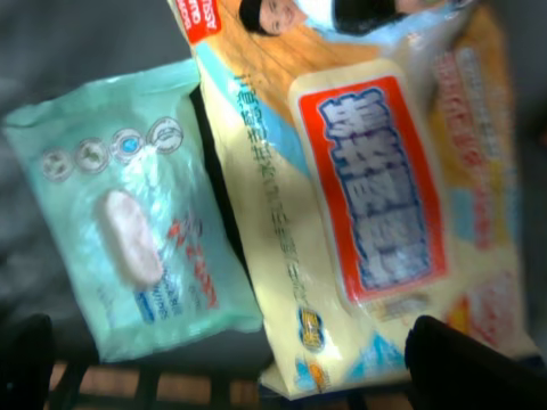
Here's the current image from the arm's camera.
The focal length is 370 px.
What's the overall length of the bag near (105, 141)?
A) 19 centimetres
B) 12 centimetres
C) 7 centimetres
B
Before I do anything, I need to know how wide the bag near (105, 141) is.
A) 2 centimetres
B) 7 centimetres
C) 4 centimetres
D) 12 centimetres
B
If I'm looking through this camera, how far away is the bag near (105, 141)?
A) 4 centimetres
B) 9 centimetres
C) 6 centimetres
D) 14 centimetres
D
